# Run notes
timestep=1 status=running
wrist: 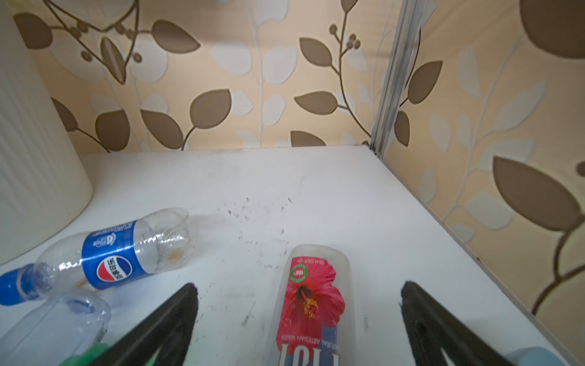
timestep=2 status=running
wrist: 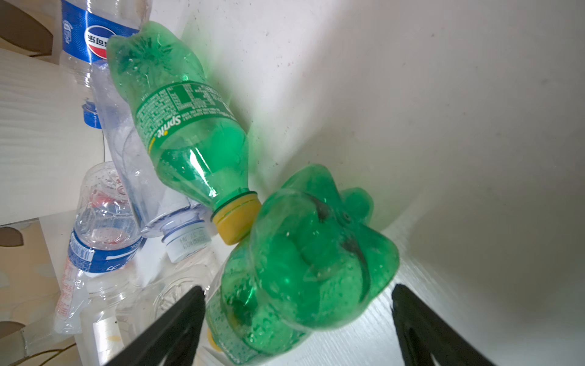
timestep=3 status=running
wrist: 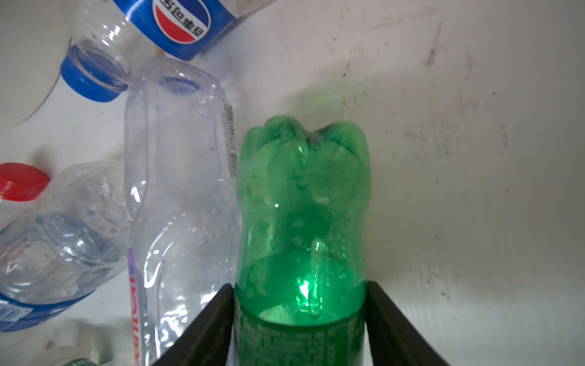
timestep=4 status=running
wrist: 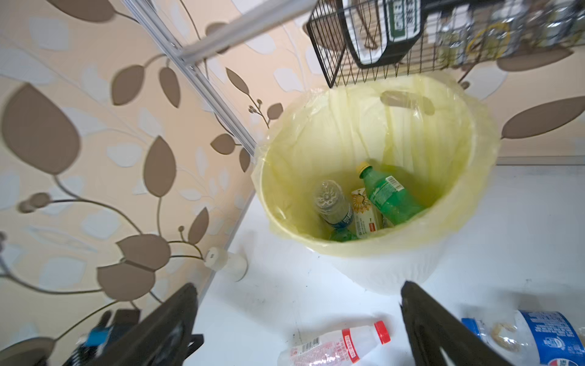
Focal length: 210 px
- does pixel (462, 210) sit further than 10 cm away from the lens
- Yep
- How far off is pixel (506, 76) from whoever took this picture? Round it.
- About 35 cm
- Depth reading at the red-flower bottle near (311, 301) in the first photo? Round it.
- About 15 cm
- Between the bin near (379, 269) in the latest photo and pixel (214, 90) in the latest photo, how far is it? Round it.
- About 65 cm
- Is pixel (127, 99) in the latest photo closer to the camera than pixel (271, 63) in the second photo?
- Nope
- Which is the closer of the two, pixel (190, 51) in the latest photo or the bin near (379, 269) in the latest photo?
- The bin near (379, 269) in the latest photo
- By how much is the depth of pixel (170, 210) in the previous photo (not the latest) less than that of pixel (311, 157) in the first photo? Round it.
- 38 cm
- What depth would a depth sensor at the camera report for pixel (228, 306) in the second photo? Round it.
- About 10 cm
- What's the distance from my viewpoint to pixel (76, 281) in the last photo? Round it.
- About 43 cm
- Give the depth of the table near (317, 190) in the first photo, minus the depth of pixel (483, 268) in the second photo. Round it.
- 28 cm
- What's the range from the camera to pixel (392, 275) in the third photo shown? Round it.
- About 12 cm
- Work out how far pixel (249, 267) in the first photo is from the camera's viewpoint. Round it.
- About 25 cm
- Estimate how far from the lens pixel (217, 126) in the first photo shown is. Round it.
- About 50 cm
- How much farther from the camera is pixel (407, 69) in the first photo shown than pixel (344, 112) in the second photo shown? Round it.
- 35 cm
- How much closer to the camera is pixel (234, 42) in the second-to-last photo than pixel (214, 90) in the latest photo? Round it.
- 51 cm
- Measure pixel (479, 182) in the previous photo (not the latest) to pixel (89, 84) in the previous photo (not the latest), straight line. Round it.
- About 23 cm
